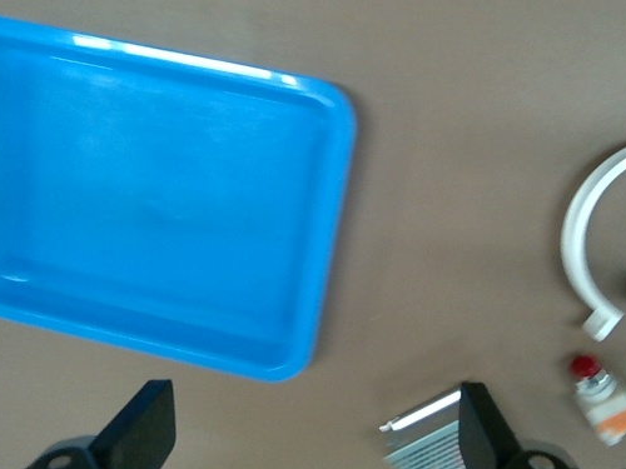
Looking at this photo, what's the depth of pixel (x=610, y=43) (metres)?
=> 0.35 metres or so.
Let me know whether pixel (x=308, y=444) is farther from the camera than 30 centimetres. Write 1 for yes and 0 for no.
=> 1
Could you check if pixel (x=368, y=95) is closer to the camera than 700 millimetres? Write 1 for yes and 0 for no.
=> 1
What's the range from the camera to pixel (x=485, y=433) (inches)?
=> 5 inches.
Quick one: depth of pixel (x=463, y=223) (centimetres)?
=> It's 40 centimetres away.
